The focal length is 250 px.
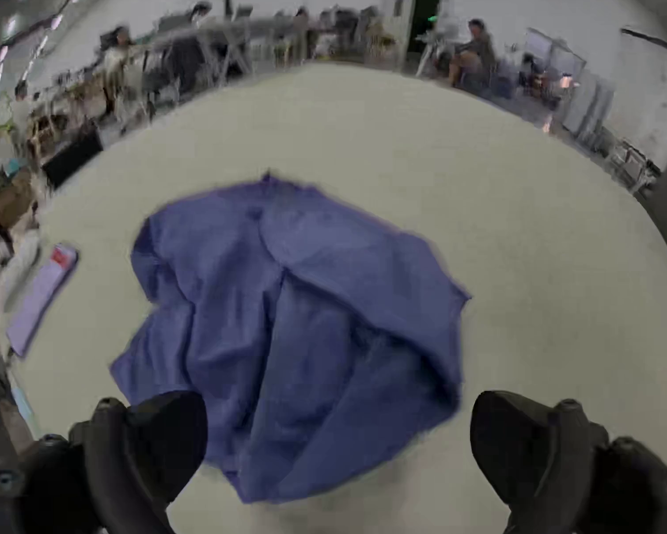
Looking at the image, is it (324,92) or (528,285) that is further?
(324,92)

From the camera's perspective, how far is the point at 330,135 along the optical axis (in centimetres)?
34.2

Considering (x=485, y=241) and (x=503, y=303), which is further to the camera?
(x=485, y=241)

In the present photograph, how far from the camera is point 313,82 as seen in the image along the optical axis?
21.42 inches

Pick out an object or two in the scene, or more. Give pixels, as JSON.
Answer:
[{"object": "shirt", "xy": [297, 326]}]

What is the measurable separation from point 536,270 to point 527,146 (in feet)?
1.492

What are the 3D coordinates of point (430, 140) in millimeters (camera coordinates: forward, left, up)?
(366, -159, 211)

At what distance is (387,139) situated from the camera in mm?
347

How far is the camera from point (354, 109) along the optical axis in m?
0.422

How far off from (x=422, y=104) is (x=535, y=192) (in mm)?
334

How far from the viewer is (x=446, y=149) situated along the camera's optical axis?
1.156 ft

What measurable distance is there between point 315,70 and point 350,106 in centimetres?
38.5

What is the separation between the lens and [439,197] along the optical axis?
0.270 metres

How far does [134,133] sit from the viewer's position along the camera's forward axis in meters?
0.381

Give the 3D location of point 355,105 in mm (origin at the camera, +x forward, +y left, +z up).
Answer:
(436, -44, 322)

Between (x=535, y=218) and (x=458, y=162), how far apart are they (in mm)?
141

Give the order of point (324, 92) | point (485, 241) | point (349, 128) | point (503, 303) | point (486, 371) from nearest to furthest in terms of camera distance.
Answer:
point (486, 371) < point (503, 303) < point (485, 241) < point (349, 128) < point (324, 92)

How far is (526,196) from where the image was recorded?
30.3cm
